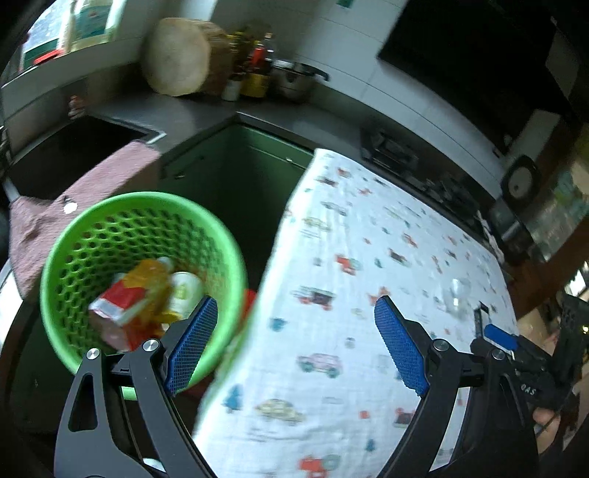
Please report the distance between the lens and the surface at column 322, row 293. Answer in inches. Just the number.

11.5

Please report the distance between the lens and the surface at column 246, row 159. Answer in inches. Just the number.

29.7

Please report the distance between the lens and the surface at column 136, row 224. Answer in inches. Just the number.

11.4

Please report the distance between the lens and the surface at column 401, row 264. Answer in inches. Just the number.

15.4

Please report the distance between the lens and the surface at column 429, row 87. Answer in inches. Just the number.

30.5

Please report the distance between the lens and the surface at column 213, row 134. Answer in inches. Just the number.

22.5

